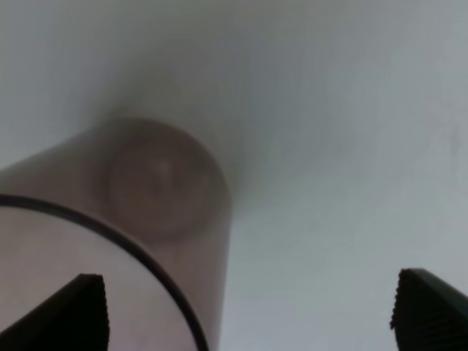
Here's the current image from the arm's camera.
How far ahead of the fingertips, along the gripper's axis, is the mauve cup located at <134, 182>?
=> 4.0 cm in the pointing direction.
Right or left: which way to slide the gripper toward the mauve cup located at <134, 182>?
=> Left!
